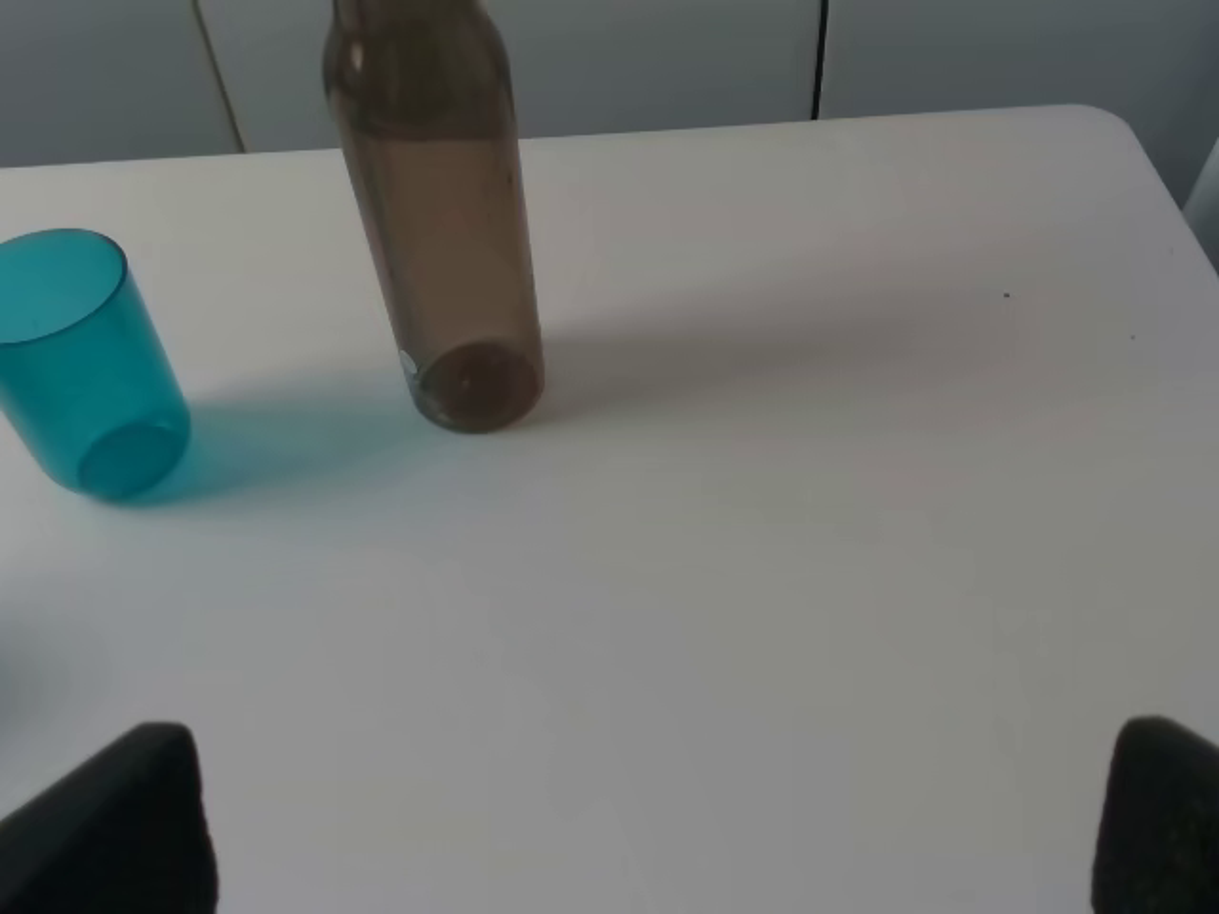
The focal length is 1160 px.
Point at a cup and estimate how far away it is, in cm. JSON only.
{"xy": [79, 362], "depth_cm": 42.7}
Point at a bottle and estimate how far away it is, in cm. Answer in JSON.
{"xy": [431, 218], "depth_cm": 41.2}
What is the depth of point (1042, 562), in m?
0.443
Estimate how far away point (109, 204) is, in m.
0.598
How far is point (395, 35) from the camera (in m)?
0.367
